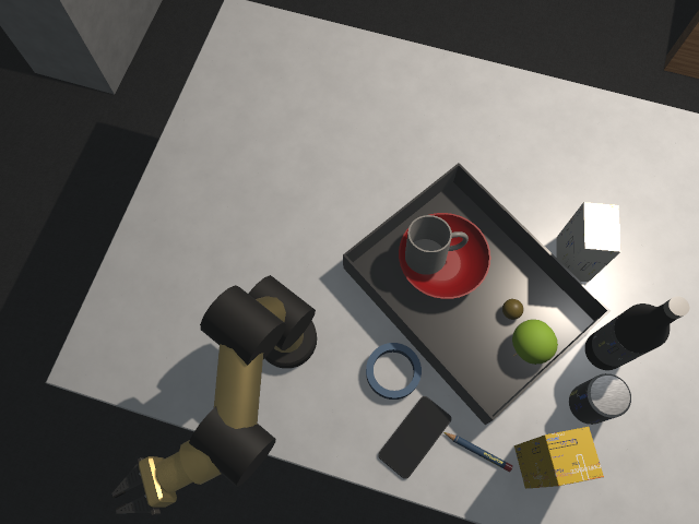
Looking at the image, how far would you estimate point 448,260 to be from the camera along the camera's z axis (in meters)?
1.30

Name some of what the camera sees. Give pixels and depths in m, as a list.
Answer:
- can (600, 399): 1.108 m
- mug (430, 239): 1.290 m
- box (558, 459): 0.987 m
- phone (414, 437): 1.186 m

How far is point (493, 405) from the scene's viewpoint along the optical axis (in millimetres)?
1210

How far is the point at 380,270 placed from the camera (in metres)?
1.30

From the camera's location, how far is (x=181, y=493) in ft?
6.09

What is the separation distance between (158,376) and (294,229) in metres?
0.39

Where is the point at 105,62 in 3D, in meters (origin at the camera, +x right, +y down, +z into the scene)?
(-0.813, -0.664, 2.193)

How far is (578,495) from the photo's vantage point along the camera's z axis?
1159mm

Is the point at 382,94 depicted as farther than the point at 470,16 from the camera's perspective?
No

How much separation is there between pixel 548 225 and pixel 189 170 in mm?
751

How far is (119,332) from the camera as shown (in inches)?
49.70

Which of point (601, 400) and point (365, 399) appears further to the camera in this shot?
point (365, 399)

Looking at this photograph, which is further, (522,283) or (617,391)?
(522,283)

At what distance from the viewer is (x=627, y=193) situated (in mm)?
1360

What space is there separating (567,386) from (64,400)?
145.2 cm

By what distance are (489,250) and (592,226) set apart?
19.5 centimetres

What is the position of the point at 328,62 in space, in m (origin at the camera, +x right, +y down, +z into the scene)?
(-0.048, -0.446, 1.474)

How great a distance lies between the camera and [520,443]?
3.749 feet
